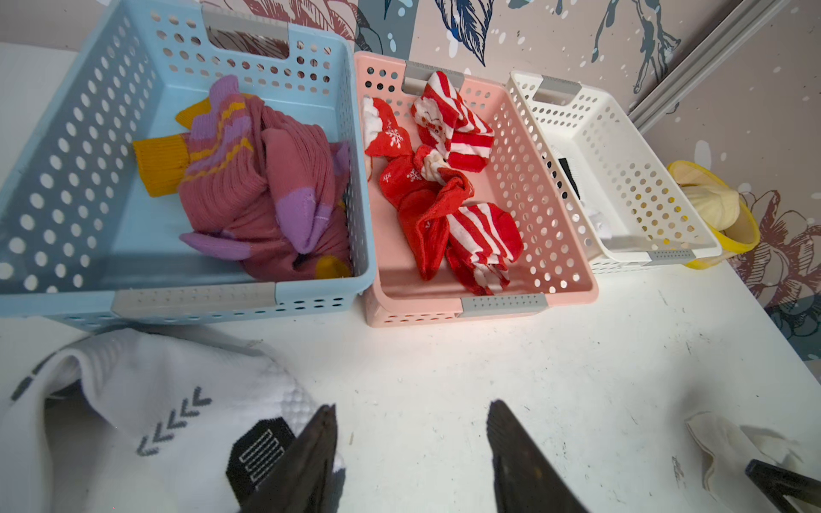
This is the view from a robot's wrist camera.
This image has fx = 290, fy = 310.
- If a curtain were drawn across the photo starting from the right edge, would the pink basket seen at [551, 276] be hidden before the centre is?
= yes
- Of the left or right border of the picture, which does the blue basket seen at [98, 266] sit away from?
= right
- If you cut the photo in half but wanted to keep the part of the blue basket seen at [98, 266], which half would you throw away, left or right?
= right
